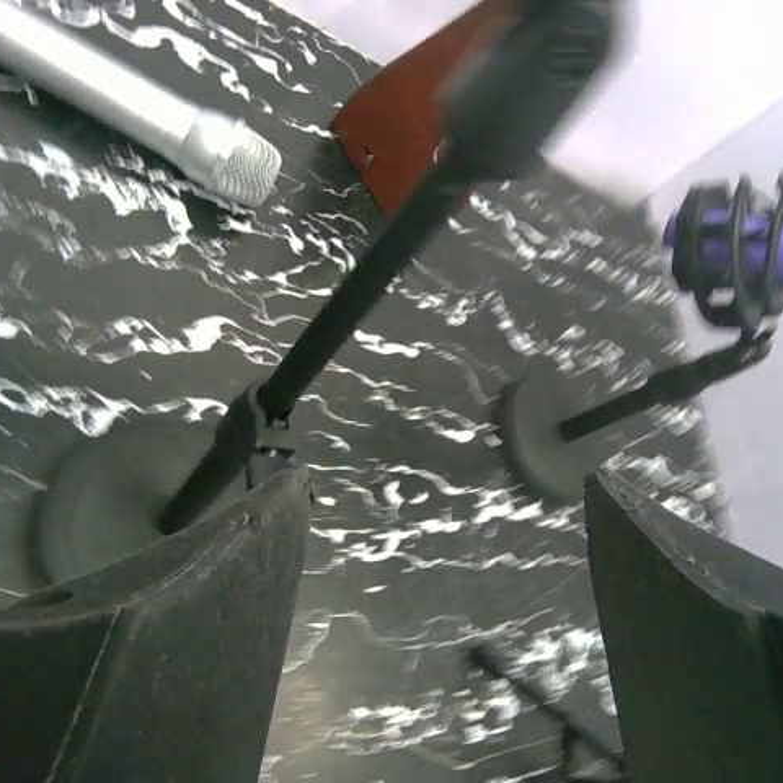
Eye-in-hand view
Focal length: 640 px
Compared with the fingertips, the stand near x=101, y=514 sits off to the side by 0.168 metres to the left.
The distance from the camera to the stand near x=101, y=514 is 0.306 metres.
